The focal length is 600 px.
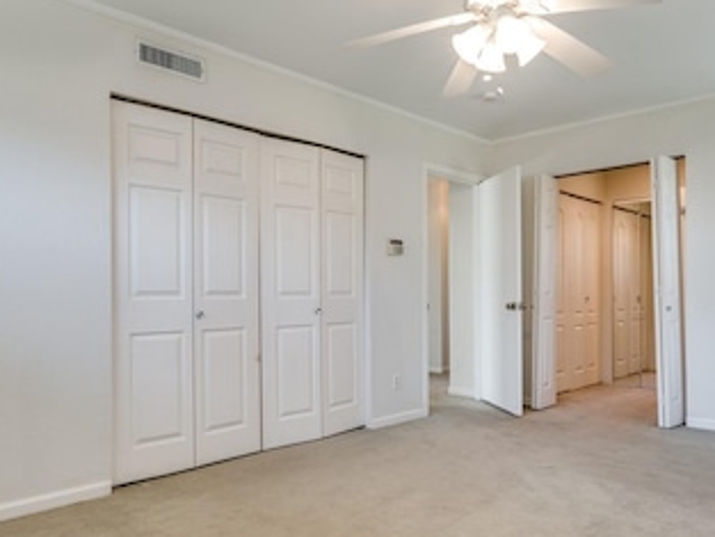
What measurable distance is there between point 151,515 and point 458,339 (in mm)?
4102

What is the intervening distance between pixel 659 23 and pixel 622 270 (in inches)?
181

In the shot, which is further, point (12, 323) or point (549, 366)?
point (549, 366)

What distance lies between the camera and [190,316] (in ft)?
12.8

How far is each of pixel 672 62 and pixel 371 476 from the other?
11.3ft

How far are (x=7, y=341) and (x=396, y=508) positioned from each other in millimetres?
2109

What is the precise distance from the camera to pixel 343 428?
4752mm

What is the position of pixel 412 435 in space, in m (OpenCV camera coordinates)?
(0.45, 1.32, 4.63)

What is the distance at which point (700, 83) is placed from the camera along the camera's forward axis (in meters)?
4.45

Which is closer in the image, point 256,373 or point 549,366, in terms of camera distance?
point 256,373

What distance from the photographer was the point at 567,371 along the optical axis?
21.6 feet

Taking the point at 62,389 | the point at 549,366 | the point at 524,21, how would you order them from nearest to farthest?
the point at 524,21 < the point at 62,389 < the point at 549,366

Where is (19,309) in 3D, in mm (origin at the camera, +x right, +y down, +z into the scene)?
(-1671, 219, 3163)

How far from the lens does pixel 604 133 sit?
17.8 ft

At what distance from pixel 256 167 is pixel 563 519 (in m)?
2.98

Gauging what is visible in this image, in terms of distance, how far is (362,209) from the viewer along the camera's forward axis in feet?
16.4

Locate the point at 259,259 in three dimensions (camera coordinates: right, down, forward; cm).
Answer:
(-67, -5, 431)

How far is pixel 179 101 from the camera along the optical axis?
12.8 feet

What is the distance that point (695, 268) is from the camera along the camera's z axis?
476 centimetres

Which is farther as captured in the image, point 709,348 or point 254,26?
point 709,348

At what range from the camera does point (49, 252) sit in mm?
3285

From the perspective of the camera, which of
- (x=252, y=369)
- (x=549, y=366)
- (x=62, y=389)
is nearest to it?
(x=62, y=389)

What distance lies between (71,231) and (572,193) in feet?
17.0
